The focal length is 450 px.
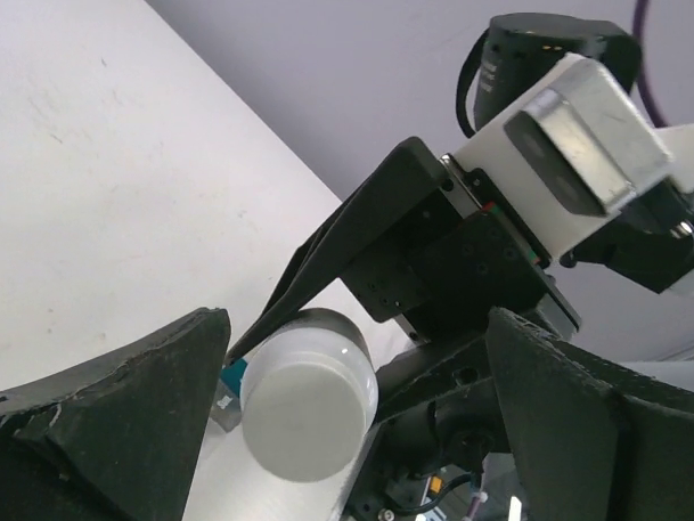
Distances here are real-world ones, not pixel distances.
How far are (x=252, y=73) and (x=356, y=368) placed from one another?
63.5 centimetres

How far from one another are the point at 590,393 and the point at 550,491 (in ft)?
0.104

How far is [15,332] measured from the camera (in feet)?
1.008

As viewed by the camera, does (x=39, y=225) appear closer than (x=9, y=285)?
No

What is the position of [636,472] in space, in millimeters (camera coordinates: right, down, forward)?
(45, 33, 68)

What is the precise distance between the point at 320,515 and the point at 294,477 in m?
0.269

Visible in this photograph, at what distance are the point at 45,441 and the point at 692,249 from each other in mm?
269

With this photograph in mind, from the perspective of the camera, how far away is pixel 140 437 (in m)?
0.094

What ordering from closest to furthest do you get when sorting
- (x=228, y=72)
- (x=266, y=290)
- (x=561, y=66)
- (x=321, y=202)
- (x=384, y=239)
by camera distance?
1. (x=561, y=66)
2. (x=384, y=239)
3. (x=266, y=290)
4. (x=321, y=202)
5. (x=228, y=72)

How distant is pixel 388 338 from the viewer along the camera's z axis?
0.548 meters

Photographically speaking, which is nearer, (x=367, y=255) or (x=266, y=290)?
(x=367, y=255)

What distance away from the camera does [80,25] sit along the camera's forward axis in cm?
52.7

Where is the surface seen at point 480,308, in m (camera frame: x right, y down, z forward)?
(0.058, 0.021, 0.193)

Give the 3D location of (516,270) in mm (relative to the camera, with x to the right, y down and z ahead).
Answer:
(67, 4, 174)

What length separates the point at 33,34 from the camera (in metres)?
0.475

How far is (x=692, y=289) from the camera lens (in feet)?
0.799

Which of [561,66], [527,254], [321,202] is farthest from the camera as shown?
[321,202]

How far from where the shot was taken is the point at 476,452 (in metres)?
0.367

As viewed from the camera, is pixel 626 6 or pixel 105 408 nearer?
pixel 105 408

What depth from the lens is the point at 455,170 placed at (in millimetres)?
179

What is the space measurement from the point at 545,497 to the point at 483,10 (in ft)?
1.886

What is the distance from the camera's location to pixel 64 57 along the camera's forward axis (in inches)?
18.97

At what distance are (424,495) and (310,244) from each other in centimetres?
32.5
